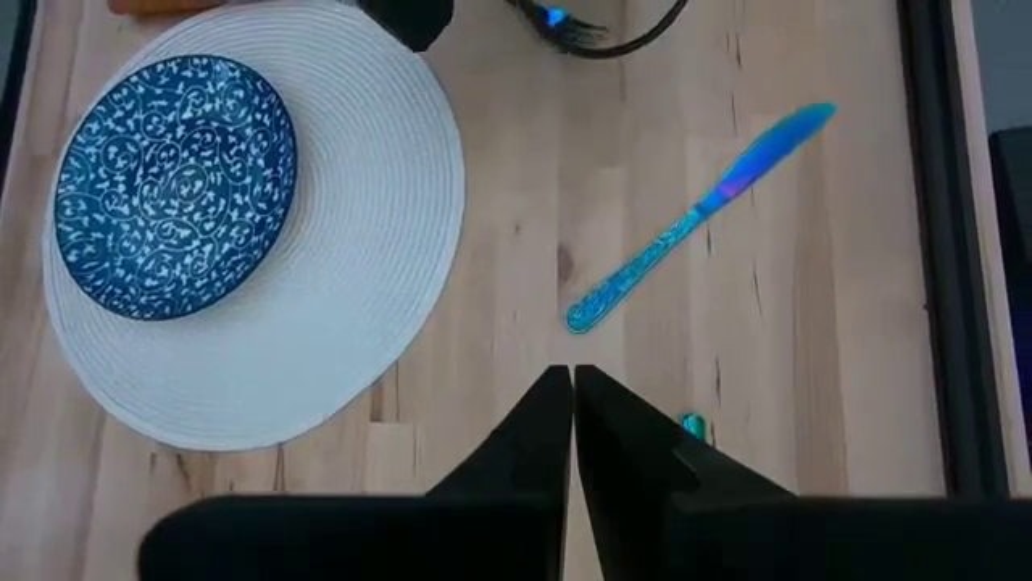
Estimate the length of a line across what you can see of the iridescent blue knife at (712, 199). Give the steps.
Physical size: about 22.7 cm
Edge pixels: (568, 325), (824, 103)
Apparent size = sqrt((824 - 568)^2 + (325 - 103)^2) = 339 px
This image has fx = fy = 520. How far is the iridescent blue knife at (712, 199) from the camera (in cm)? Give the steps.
Depth = focal length * physical size / apparent size = 520 * 22.7 / 339 = 34.8 cm
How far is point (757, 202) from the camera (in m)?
0.345
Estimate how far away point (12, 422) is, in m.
0.419
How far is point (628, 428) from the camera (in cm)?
7.5
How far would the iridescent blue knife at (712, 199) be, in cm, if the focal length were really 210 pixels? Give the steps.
Depth = focal length * physical size / apparent size = 210 * 22.7 / 339 = 14.1 cm
